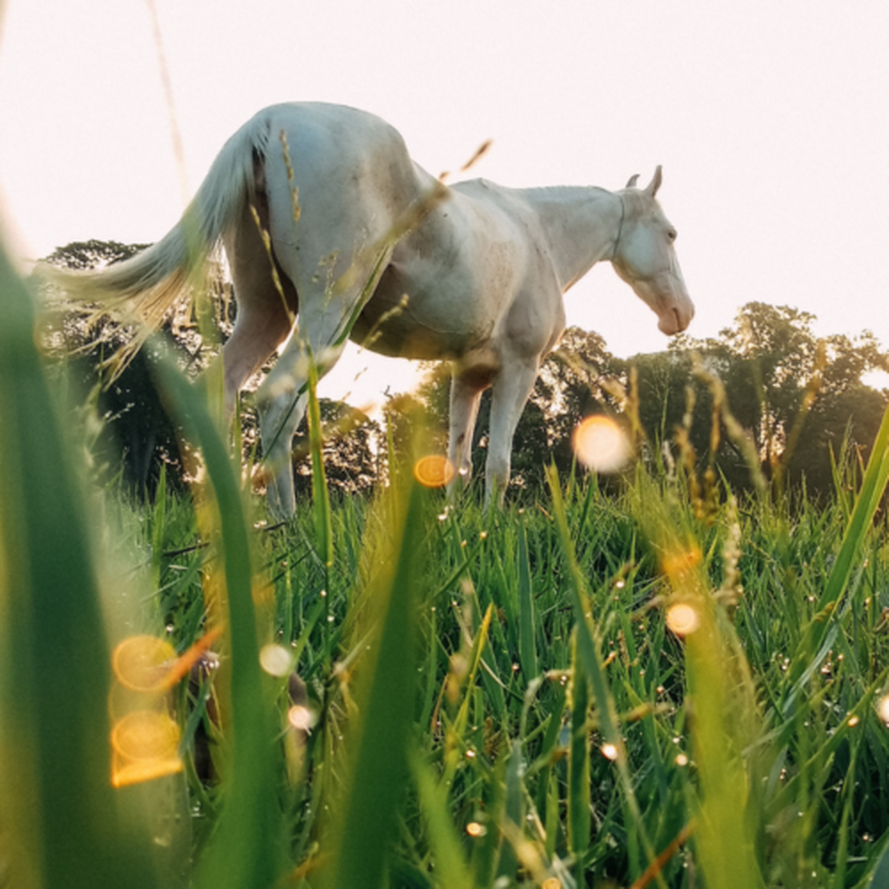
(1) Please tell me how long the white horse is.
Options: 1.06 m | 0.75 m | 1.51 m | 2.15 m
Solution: 2.15 m
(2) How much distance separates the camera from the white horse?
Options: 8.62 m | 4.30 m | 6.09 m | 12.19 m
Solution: 4.30 m
